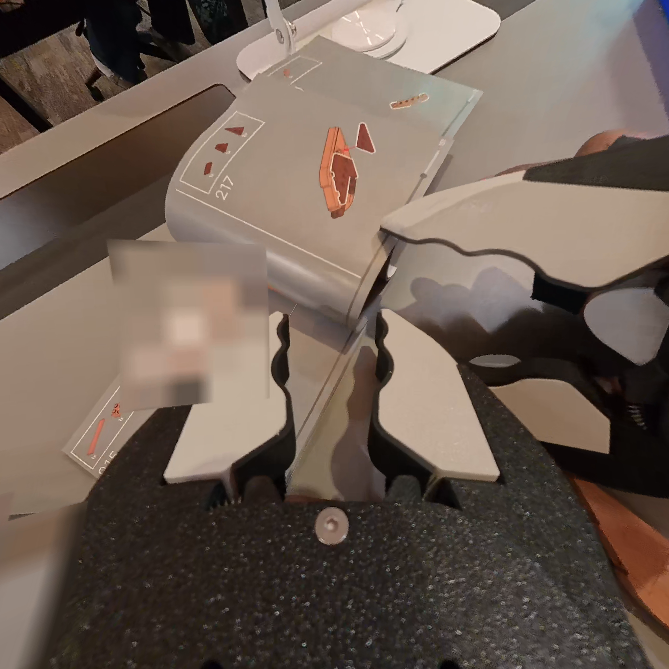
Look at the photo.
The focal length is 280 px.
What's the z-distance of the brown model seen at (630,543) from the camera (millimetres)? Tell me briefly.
120 millimeters, roughly.

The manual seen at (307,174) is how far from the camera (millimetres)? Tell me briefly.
Roughly 146 millimeters from the viewpoint.

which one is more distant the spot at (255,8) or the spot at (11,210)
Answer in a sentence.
I'd go with the spot at (255,8).

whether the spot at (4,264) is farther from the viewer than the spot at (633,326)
Yes

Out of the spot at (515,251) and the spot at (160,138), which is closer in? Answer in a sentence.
The spot at (515,251) is in front.

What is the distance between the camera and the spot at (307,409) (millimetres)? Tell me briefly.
Roughly 160 millimeters.

